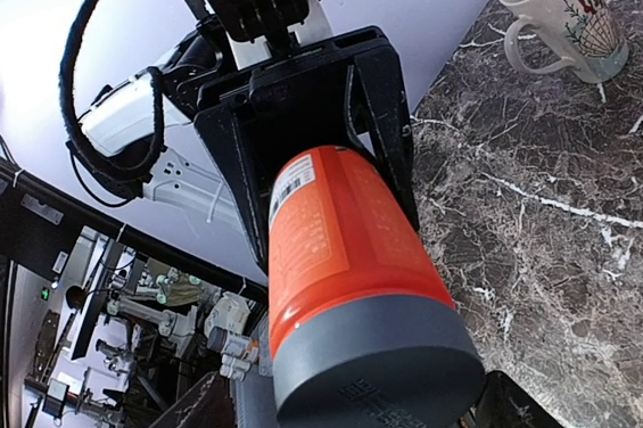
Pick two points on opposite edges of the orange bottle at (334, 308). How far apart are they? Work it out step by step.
Physical size ~ 4.5 cm
Opposite edges: (270, 338), (433, 264)
Apparent size = sqrt((433 - 270)**2 + (338 - 264)**2) = 179 px
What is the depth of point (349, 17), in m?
0.641
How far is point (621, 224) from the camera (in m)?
0.278
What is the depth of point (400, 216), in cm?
11.9
